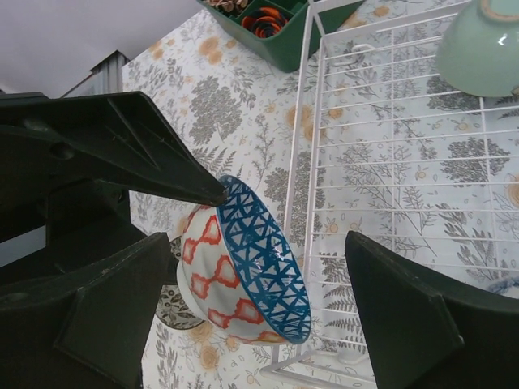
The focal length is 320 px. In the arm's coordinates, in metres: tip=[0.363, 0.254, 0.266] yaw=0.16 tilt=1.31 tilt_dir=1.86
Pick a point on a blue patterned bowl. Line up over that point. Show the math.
Blue patterned bowl: pixel (263, 261)
Going straight down, the gripper lands at: (355, 294)
Error right in the picture: about -0.034 m
Error up in the picture: about 0.008 m
Picture right, in the arm's axes = (cos(yaw), sin(yaw)) = (cos(0.16), sin(0.16)) = (0.987, 0.159)
Picture up, in the arm's axes = (-sin(yaw), cos(yaw)) = (-0.159, 0.987)
Move = error right * picture right + error up * picture up = -0.034 * (0.987, 0.159) + 0.008 * (-0.159, 0.987) = (-0.035, 0.002) m
Target = tip + move = (0.363, 0.254) + (-0.035, 0.002) = (0.328, 0.256) m
Length of the move = sqrt((-0.035)^2 + 0.002^2) = 0.035 m
Lined up before the move (within 0.02 m)? 0.035 >= 0.02, so no
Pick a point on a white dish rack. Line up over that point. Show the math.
White dish rack: pixel (415, 156)
Going straight down, the gripper lands at: (355, 294)
Error right in the picture: about 0.087 m
Error up in the picture: about 0.153 m
Picture right, in the arm's axes = (cos(yaw), sin(yaw)) = (cos(0.16), sin(0.16)) = (0.987, 0.159)
Picture up, in the arm's axes = (-sin(yaw), cos(yaw)) = (-0.159, 0.987)
Move = error right * picture right + error up * picture up = 0.087 * (0.987, 0.159) + 0.153 * (-0.159, 0.987) = (0.062, 0.165) m
Target = tip + move = (0.363, 0.254) + (0.062, 0.165) = (0.425, 0.419) m
Length of the move = sqrt(0.062^2 + 0.165^2) = 0.176 m
Lined up before the move (within 0.02 m)? 0.176 >= 0.02, so no
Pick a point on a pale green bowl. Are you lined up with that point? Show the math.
Pale green bowl: pixel (478, 50)
Going straight down, the gripper lands at: (355, 294)
Error right in the picture: about 0.153 m
Error up in the picture: about 0.202 m
Picture right, in the arm's axes = (cos(yaw), sin(yaw)) = (cos(0.16), sin(0.16)) = (0.987, 0.159)
Picture up, in the arm's axes = (-sin(yaw), cos(yaw)) = (-0.159, 0.987)
Move = error right * picture right + error up * picture up = 0.153 * (0.987, 0.159) + 0.202 * (-0.159, 0.987) = (0.119, 0.224) m
Target = tip + move = (0.363, 0.254) + (0.119, 0.224) = (0.482, 0.478) m
Length of the move = sqrt(0.119^2 + 0.224^2) = 0.254 m
Lined up (within 0.02 m)? 0.254 >= 0.02, so no
